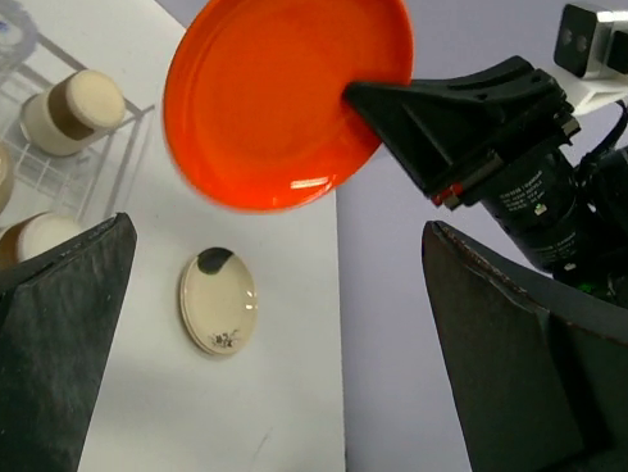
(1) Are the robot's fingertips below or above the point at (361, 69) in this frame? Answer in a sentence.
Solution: In the frame, the robot's fingertips are below the point at (361, 69).
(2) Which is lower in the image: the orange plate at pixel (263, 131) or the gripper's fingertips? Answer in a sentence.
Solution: The gripper's fingertips are lower in the image.
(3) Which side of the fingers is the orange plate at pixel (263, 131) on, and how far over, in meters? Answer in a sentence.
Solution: Laterally, the orange plate at pixel (263, 131) lies away from the gripper tips by 0.015 meters left.
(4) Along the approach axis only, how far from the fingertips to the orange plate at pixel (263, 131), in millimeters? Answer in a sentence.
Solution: The fingertips would draw even with the orange plate at pixel (263, 131) after a forward move of 122 millimeters.
